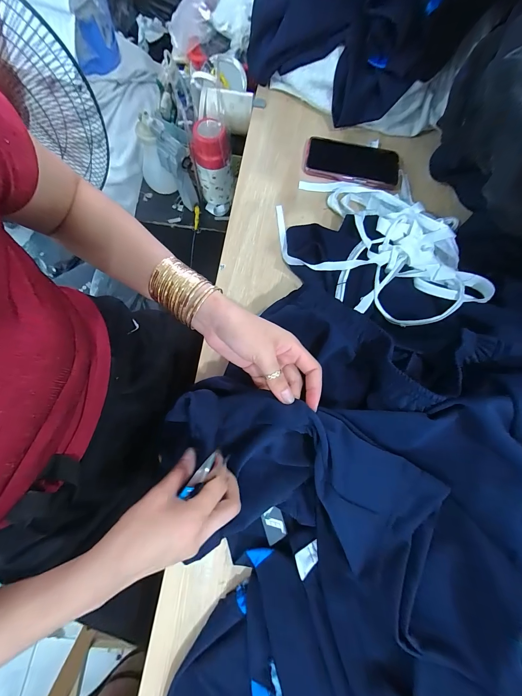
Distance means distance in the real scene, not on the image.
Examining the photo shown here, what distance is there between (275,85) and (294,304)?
46.1 cm

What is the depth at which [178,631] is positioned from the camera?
305mm

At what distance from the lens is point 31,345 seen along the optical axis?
6.54 inches

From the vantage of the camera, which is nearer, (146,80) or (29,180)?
(29,180)

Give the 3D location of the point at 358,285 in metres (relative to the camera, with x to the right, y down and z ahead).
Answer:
(0.143, -0.092, 0.404)

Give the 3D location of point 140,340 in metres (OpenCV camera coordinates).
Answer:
(-0.170, -0.011, 0.389)

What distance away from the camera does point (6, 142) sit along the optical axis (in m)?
0.179

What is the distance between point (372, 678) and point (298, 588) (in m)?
0.085

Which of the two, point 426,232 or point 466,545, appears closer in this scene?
point 466,545

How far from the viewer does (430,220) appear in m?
0.410

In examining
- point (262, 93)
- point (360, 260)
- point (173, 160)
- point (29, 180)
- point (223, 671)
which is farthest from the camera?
point (173, 160)

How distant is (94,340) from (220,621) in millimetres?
351

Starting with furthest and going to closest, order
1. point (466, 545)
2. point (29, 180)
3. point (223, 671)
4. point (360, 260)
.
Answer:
point (360, 260) → point (223, 671) → point (466, 545) → point (29, 180)

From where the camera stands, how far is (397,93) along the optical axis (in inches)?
17.77

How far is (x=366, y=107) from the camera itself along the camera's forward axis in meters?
0.471

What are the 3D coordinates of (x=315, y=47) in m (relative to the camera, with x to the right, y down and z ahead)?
(0.088, -0.487, 0.445)

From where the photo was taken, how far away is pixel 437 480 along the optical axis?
10.15 inches

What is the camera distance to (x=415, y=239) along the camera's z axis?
0.401 meters

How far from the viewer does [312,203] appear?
1.540 feet

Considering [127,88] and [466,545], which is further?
[127,88]

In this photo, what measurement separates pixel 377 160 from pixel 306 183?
13.5 centimetres

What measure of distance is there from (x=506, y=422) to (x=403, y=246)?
0.865 feet

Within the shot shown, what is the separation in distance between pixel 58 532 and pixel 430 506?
42.4cm
